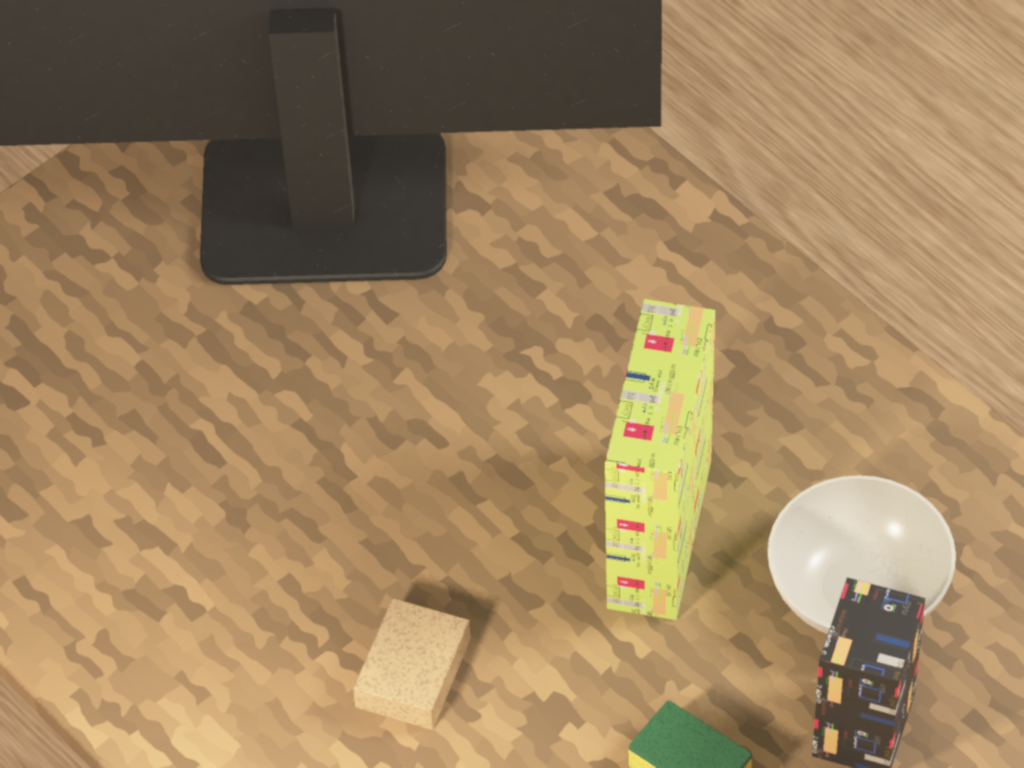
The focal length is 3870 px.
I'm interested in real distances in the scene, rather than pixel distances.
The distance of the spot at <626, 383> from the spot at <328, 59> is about 0.41 m.
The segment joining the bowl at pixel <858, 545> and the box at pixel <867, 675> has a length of 0.26 m.
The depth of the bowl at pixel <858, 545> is 3.26 m.
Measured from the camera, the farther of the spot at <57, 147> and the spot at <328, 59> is the spot at <57, 147>.
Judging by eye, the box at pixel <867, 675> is 3.02 m from the camera.
